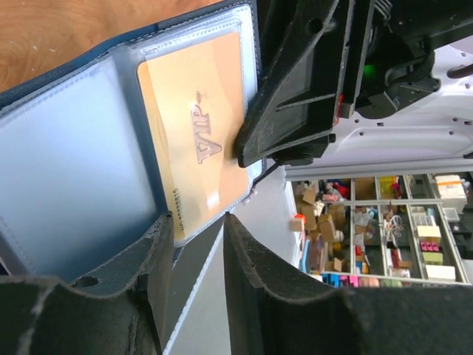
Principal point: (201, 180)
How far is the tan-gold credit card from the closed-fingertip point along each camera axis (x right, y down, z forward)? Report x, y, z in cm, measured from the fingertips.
(-0.3, -5.8, -2.2)
